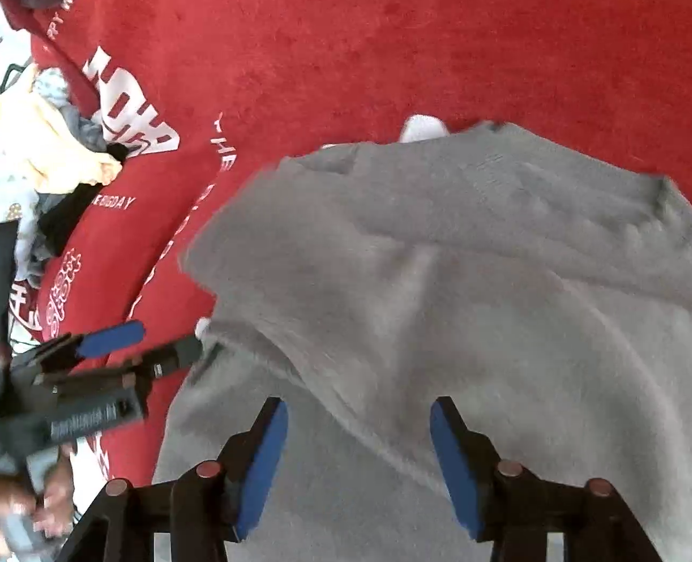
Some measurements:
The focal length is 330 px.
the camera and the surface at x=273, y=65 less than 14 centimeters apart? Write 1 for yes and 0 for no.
0
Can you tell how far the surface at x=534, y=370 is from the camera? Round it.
13 centimeters
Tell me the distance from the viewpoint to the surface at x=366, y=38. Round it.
16 centimeters
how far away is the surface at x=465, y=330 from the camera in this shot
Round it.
16 centimeters
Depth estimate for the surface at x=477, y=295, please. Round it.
16 centimeters
